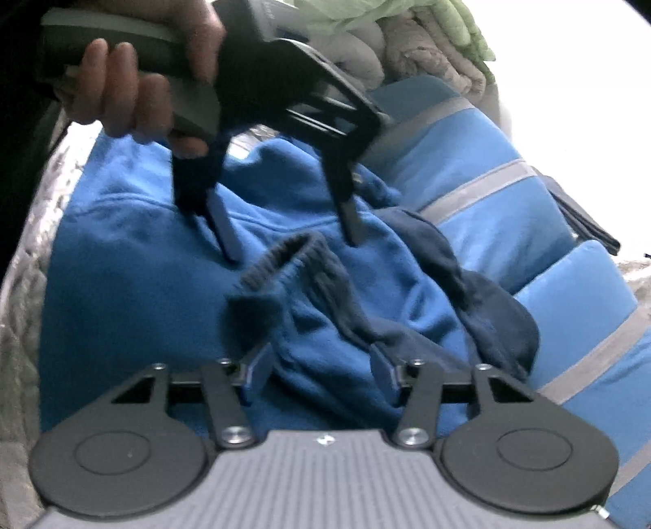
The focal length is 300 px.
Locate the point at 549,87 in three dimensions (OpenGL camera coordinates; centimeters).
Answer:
(76.4, 64.9, -66.5)

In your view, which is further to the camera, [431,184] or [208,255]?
[431,184]

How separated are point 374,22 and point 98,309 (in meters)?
0.808

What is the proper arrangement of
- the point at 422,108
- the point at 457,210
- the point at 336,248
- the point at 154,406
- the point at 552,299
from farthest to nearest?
1. the point at 422,108
2. the point at 457,210
3. the point at 552,299
4. the point at 336,248
5. the point at 154,406

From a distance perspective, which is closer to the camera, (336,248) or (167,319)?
(167,319)

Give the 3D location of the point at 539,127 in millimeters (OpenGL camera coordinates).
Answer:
(696, 488, -714)

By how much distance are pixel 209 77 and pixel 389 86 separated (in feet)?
2.283

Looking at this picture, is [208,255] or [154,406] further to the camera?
[208,255]

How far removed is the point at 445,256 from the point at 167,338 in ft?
0.992

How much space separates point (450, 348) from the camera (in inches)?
10.76

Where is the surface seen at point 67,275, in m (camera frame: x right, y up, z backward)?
(-0.153, 0.001, -0.130)

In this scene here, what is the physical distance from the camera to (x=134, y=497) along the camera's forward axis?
3.2 cm

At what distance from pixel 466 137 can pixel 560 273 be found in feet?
1.097

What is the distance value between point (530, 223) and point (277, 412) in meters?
0.517

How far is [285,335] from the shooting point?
0.637 ft

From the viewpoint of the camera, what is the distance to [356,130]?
126mm

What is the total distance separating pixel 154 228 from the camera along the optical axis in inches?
7.23

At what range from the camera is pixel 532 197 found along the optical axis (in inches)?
18.11

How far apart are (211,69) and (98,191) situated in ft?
0.419

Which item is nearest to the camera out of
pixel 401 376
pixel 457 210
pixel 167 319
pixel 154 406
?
pixel 154 406

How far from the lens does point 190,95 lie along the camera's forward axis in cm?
11.9

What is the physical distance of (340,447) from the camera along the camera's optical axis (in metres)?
0.053

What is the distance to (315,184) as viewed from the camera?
0.950 ft
